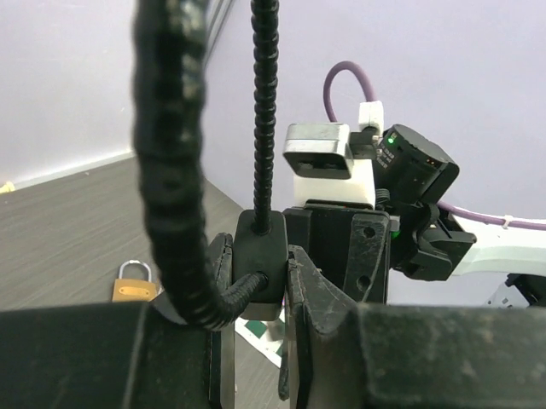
Which of the spot at pixel (53, 18) and the spot at pixel (372, 300) is at the front, depth-wise? the spot at pixel (372, 300)
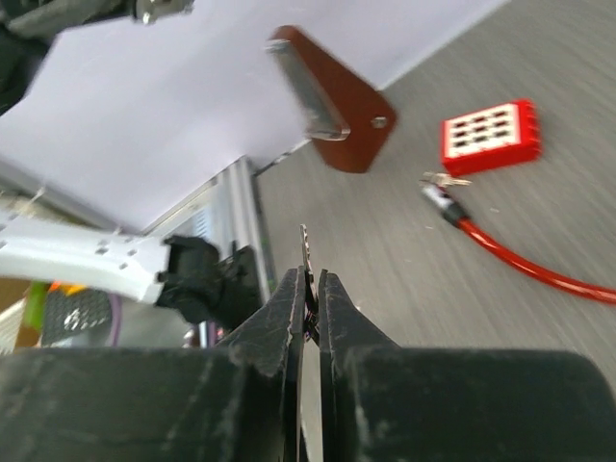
Which of the spot at pixel (145, 125) and the spot at pixel (563, 61) is at the front, depth-wise? the spot at pixel (563, 61)
